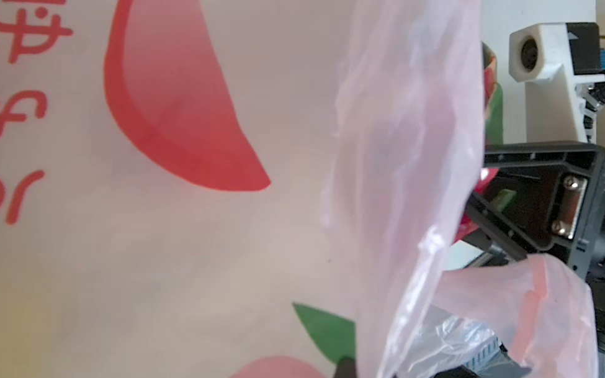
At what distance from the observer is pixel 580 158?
208mm

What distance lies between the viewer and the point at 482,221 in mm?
216

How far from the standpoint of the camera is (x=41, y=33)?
0.210m

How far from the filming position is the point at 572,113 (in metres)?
0.231

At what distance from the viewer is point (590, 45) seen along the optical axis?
0.231 meters

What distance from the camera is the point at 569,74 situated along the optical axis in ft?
0.758

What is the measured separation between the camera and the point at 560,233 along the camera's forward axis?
20.2 centimetres

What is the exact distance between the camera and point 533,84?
9.88 inches
